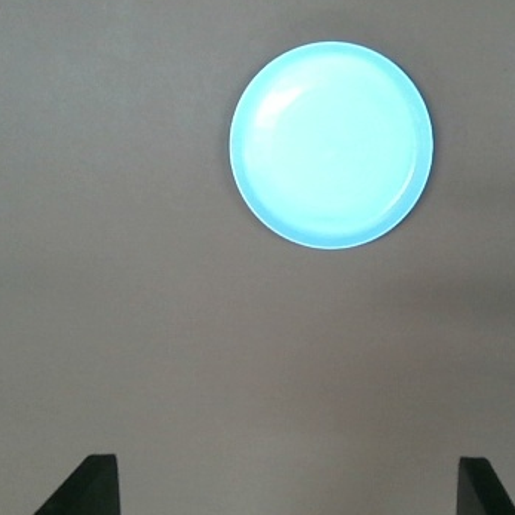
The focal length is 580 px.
fingers to the light blue plate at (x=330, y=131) forward along the tool axis: 37.9 cm
lateral correction for the light blue plate: right
